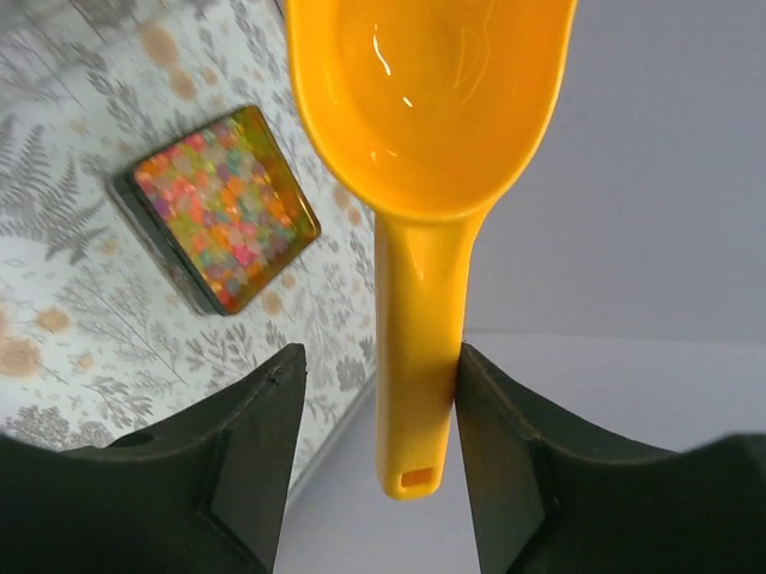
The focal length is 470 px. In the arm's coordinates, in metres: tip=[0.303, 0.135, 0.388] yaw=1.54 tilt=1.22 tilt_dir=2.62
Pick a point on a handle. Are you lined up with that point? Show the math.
Handle: pixel (421, 260)
Going straight down, the gripper lands at: (21, 342)
Gap right in the picture ~ -0.025 m (as if seen from straight overhead; perspective puts the point's pixel right of the landing spot)
Gap up in the picture ~ 0.022 m
Picture right, in the arm's axes = (cos(yaw), sin(yaw)) = (cos(1.54), sin(1.54)) = (0.031, 1.000)
Picture up, in the arm's axes = (-sin(yaw), cos(yaw)) = (-1.000, 0.031)
Move = gap right * picture right + gap up * picture up = -0.025 * (0.031, 1.000) + 0.022 * (-1.000, 0.031) = (-0.023, -0.024) m
New position = tip + move = (0.303, 0.135) + (-0.023, -0.024) = (0.280, 0.111) m
Distance to move = sqrt((-0.023)**2 + (-0.024)**2) = 0.033 m
Lined up (within 0.02 m)? 0.033 >= 0.02, so no
